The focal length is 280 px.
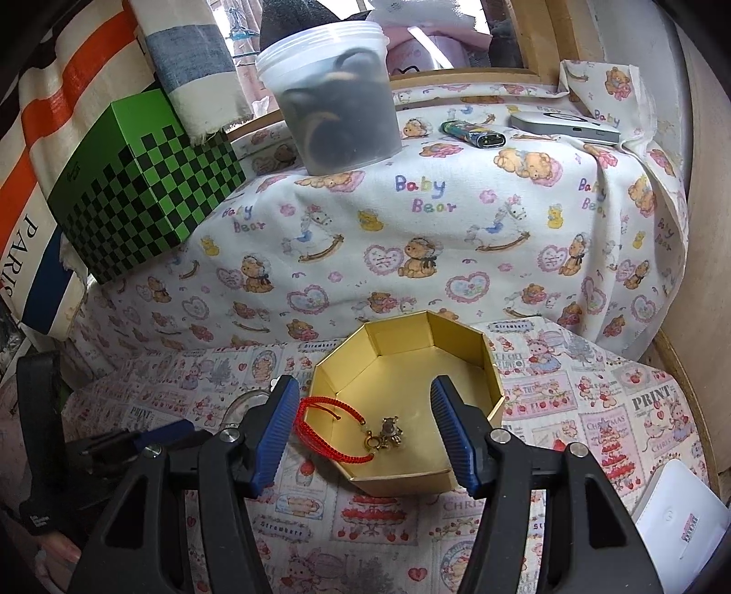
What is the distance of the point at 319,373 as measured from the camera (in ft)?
0.636

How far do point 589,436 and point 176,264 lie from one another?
36.8cm

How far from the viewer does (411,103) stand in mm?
209

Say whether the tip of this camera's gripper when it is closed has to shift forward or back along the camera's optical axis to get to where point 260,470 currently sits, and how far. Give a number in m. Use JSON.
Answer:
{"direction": "back", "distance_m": 0.063}

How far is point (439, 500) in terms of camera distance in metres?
0.135

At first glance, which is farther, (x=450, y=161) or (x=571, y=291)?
(x=571, y=291)

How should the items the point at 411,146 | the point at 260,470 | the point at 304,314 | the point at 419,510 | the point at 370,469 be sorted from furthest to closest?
the point at 304,314 → the point at 411,146 → the point at 370,469 → the point at 419,510 → the point at 260,470

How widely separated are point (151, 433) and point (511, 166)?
33.4cm

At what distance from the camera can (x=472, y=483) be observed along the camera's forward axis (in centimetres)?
6.2

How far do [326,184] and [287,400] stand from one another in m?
0.132

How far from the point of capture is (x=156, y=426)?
0.220 metres

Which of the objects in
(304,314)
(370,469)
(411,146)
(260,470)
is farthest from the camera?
(304,314)

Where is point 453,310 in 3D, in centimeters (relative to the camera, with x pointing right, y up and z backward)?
(7.5, -0.2, -23.2)

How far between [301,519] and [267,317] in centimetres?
18.0

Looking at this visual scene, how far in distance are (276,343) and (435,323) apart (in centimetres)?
16.9

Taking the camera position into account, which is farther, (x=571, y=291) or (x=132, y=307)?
(x=132, y=307)

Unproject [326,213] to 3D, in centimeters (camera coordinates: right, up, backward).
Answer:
(-2.6, 6.4, -18.0)

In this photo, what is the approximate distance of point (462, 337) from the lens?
188 mm

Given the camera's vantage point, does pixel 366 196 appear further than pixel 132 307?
No

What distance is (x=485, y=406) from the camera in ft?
0.546

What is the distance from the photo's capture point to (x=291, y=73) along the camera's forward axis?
12.6 cm

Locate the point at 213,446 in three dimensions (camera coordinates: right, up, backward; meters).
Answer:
(-0.045, -0.041, -0.067)

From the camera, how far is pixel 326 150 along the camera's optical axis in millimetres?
168

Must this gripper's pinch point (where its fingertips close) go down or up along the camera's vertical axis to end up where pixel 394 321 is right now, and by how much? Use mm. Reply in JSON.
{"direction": "up", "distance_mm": 26}

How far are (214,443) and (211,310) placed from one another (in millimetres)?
223

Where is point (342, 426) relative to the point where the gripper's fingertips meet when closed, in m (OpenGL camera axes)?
(-0.018, -0.048, -0.060)

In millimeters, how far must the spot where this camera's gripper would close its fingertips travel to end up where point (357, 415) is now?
71
